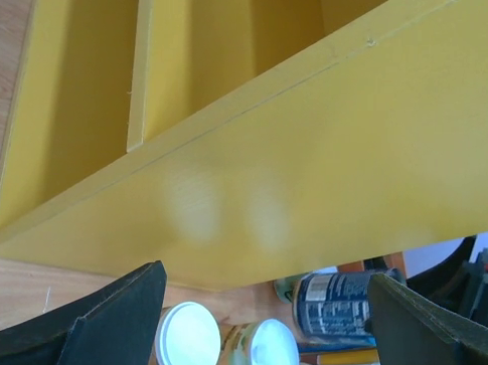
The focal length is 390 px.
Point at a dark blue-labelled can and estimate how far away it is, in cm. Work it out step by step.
Pixel: (331, 309)
Opposite edges: (333, 343), (336, 273)
Span in pixels = √((336 − 333)² + (343 − 273)²) = 70 px
Real span ≈ 7.7 cm
Depth = focal length × real span ÷ span in pixels = 390 × 7.7 ÷ 70 = 42.9 cm
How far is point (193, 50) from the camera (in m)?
0.23
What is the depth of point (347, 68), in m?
0.12
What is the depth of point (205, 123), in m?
0.16
